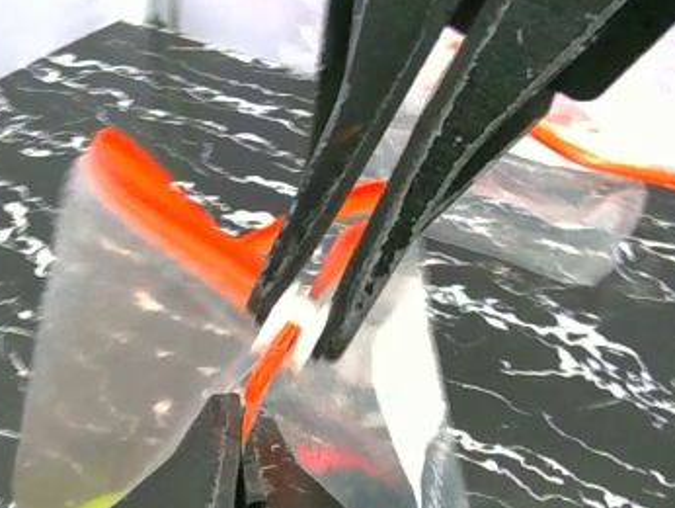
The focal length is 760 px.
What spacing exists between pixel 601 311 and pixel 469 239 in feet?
0.37

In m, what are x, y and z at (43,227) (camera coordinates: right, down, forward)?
(-0.233, -0.021, 0.586)

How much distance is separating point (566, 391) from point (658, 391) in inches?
2.40

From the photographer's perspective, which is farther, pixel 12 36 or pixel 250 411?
pixel 12 36

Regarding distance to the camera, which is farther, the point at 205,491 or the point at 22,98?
the point at 22,98

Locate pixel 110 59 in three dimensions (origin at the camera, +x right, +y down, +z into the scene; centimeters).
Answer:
(-24.8, -21.1, 82.9)

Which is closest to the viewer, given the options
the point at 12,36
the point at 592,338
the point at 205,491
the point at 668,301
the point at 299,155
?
the point at 205,491

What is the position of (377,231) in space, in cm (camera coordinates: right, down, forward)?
(0.6, -0.3, 12.7)

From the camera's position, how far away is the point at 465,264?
59.6 cm

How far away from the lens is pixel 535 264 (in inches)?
23.59

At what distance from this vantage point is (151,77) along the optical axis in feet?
2.63

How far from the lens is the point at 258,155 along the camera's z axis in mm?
696

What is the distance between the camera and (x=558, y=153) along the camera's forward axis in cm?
70.6

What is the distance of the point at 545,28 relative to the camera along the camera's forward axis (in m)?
0.11

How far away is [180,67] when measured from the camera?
0.82 metres

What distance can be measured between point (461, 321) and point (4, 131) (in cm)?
45.4

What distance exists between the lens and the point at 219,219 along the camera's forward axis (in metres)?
0.61

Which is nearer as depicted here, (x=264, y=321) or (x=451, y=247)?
(x=264, y=321)

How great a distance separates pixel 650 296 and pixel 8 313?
465 millimetres

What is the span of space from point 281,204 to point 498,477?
296mm

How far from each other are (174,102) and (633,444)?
0.52 metres

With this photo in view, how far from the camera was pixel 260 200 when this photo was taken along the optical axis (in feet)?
2.10

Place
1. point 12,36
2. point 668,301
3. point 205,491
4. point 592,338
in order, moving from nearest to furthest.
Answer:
point 205,491, point 592,338, point 668,301, point 12,36
